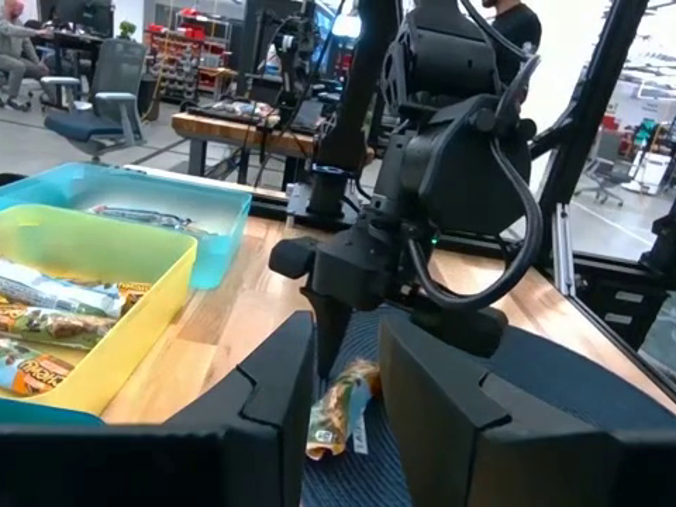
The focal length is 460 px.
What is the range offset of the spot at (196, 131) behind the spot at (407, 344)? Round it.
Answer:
Approx. 163 centimeters.
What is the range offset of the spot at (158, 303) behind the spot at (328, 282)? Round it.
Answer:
Approx. 6 centimeters.
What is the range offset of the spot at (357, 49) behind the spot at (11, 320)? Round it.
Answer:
Approx. 22 centimeters.
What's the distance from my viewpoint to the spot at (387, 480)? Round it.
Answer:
Approx. 31 centimeters.
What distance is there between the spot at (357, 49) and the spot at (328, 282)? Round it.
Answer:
Approx. 37 centimeters.
